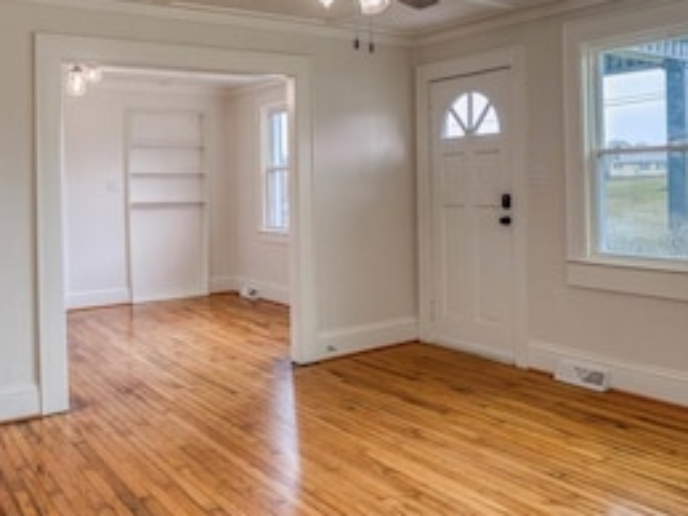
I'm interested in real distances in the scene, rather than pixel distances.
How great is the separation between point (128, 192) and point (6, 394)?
4.21 meters

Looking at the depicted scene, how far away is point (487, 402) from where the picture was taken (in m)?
4.30

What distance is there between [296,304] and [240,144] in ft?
12.2

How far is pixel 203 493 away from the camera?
336 centimetres

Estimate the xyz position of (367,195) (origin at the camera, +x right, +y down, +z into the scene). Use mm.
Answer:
(210, -493, 5614)

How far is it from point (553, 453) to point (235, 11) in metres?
3.34

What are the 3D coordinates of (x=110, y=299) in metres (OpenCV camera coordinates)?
(-2.45, 0.40, 8.43)

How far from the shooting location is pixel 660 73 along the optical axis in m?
3.98

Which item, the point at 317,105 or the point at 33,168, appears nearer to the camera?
the point at 33,168

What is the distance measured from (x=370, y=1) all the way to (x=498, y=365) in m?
3.01

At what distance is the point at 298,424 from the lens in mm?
4140

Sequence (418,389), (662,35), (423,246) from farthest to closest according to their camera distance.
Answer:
1. (423,246)
2. (418,389)
3. (662,35)

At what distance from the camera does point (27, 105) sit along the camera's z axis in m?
4.38

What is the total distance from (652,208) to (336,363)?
96.5 inches

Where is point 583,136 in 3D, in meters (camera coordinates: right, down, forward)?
(1.52, -0.77, 4.42)

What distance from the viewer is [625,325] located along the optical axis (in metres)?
4.26

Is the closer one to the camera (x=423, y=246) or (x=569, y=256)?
(x=569, y=256)

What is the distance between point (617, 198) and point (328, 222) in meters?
2.11

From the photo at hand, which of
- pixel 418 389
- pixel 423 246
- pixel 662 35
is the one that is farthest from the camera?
pixel 423 246

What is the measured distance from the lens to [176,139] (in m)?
8.56

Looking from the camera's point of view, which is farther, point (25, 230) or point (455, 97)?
point (455, 97)

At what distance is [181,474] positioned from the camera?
3.57 metres

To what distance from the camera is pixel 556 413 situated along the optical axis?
403 centimetres
